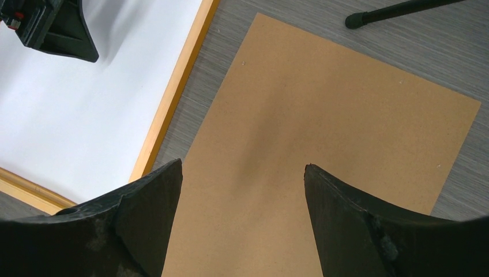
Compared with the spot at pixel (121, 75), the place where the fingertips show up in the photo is lower.
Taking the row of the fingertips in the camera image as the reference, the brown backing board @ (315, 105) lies above it.
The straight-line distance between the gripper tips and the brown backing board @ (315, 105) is 20.7 cm.
